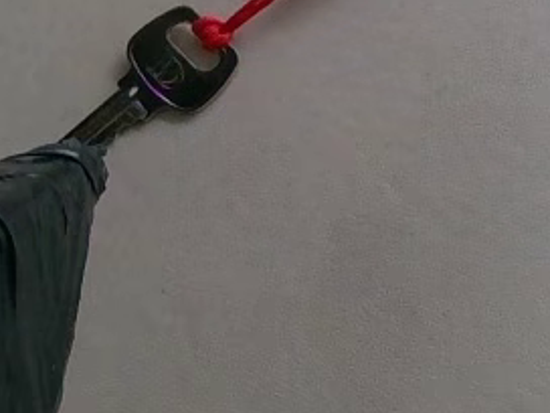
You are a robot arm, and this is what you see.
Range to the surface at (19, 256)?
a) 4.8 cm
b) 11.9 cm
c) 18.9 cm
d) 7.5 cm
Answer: d
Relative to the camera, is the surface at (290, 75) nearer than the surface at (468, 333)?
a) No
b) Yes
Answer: a
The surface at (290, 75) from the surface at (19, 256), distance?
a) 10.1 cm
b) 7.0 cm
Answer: a
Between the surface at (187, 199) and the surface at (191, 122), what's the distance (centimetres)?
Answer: 1.7 cm
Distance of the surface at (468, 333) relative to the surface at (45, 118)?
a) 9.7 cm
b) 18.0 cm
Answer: a
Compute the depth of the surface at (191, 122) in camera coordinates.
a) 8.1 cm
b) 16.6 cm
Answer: b
